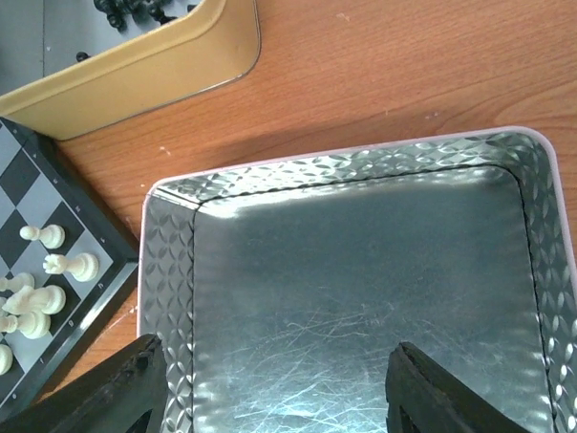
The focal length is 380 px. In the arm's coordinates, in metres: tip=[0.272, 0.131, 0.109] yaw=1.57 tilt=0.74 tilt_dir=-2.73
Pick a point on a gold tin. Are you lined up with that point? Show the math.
Gold tin: pixel (132, 88)
Going straight down, the gripper lands at: (349, 326)
Error right in the image ≈ -0.122 m
Error up in the image ≈ 0.141 m
Image right, in the arm's axes = (cos(yaw), sin(yaw)) = (cos(1.57), sin(1.57)) = (0.001, 1.000)
Image up, in the arm's axes = (-sin(yaw), cos(yaw)) = (-1.000, 0.001)
Move = error right · image right + error up · image up = -0.122 · (0.001, 1.000) + 0.141 · (-1.000, 0.001) = (-0.141, -0.122) m
Goal = tip + move = (0.272, 0.131) + (-0.141, -0.122) = (0.131, 0.009) m
Length of the move = √((-0.141)² + (-0.122)²) = 0.186 m
Lined up (within 0.02 m)? 0.186 ≥ 0.02, so no
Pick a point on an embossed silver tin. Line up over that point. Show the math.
Embossed silver tin: pixel (176, 249)
Going straight down, the gripper lands at: (349, 326)
Error right in the image ≈ -0.089 m
Error up in the image ≈ 0.040 m
Image right, in the arm's axes = (cos(yaw), sin(yaw)) = (cos(1.57), sin(1.57)) = (0.001, 1.000)
Image up, in the arm's axes = (-sin(yaw), cos(yaw)) = (-1.000, 0.001)
Move = error right · image right + error up · image up = -0.089 · (0.001, 1.000) + 0.040 · (-1.000, 0.001) = (-0.040, -0.089) m
Goal = tip + move = (0.272, 0.131) + (-0.040, -0.089) = (0.232, 0.042) m
Length of the move = √((-0.040)² + (-0.089)²) = 0.098 m
Lined up before the move (within 0.02 m)? 0.098 ≥ 0.02, so no
